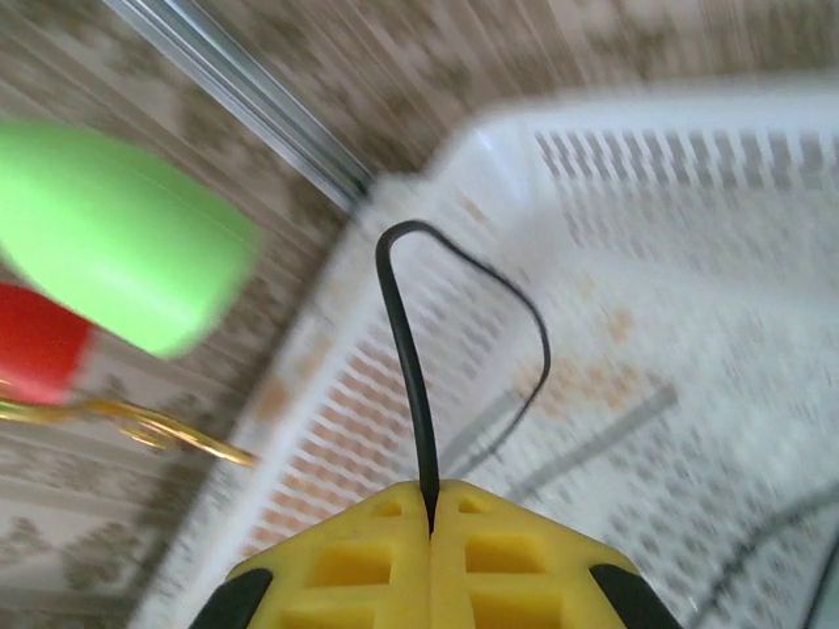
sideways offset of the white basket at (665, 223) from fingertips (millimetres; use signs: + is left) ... -131
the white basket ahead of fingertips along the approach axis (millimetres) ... 199
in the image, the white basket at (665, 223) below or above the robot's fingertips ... above
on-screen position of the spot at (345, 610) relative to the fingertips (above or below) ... below
